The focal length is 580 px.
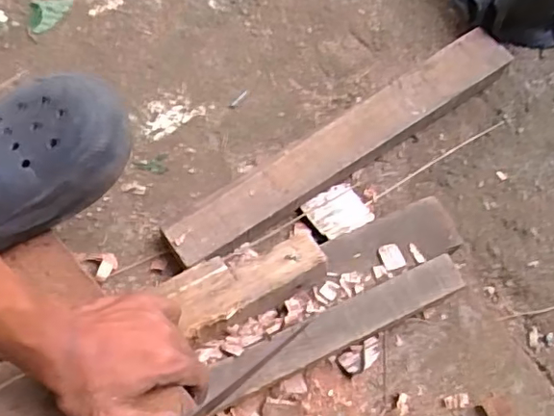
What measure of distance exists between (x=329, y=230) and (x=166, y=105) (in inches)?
9.55

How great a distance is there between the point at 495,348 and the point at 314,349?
0.202 metres

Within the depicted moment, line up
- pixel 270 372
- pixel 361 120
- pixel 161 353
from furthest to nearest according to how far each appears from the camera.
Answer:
pixel 361 120 > pixel 270 372 > pixel 161 353

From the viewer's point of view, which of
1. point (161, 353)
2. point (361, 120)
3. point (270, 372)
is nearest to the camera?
point (161, 353)

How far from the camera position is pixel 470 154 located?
0.677 metres

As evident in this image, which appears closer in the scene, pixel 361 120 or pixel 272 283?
pixel 272 283

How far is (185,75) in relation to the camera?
0.693 metres

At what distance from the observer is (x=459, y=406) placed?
568 millimetres

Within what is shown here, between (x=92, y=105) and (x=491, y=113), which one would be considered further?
(x=491, y=113)

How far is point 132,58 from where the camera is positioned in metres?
0.704

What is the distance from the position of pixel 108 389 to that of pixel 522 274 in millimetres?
450

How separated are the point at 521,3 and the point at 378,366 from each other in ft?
1.431

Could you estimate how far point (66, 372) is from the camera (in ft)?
1.307

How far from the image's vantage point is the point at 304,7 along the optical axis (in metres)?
0.750

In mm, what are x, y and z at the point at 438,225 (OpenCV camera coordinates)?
(164, 18, 591)

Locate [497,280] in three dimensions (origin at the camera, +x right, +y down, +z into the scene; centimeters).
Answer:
(23.9, 7.9, 62.8)

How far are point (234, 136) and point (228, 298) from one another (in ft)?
0.736

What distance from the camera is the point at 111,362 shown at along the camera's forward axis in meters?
0.406

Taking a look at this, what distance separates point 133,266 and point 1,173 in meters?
0.188

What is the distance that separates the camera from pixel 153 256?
606 millimetres

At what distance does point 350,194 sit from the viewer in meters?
0.639

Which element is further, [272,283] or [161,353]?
[272,283]

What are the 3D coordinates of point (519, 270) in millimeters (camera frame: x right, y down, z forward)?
(264, 67, 631)
